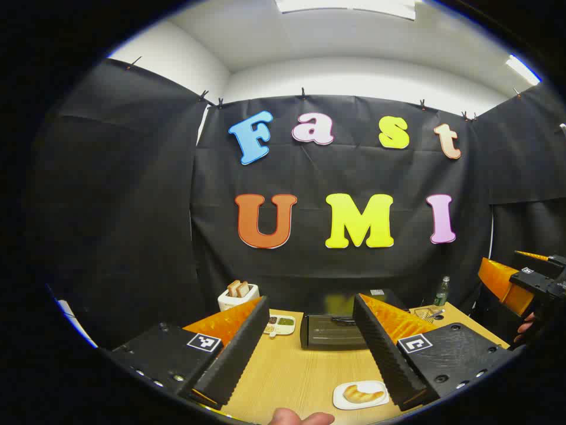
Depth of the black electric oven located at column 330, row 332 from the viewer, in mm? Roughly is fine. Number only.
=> 425
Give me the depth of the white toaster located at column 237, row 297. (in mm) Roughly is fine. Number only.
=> 629
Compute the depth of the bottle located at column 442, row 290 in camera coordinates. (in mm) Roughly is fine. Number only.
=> 484
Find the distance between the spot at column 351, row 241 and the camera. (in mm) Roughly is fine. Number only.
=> 821
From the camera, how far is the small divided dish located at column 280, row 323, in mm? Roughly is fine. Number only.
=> 618
